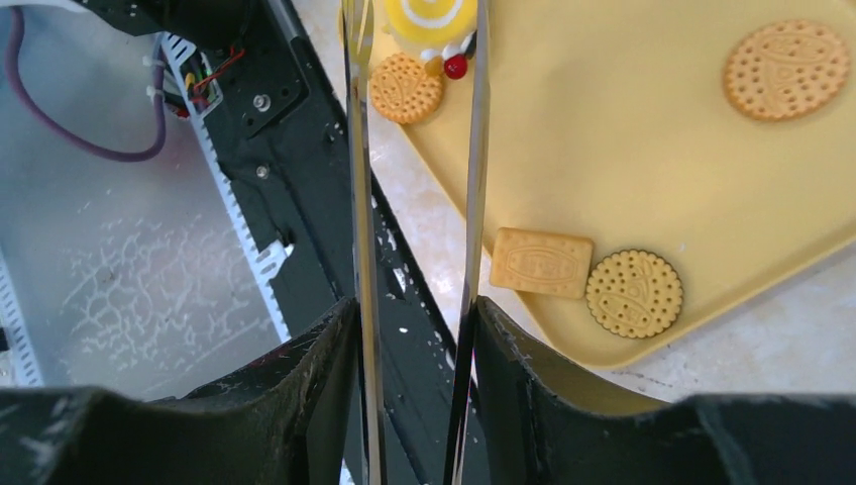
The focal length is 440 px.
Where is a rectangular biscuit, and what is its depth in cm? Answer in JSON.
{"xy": [542, 260], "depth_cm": 25.3}
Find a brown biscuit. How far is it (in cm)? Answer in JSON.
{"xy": [788, 61], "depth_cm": 20.9}
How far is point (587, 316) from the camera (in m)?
0.258
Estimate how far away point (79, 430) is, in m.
0.032
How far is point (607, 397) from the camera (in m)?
0.069
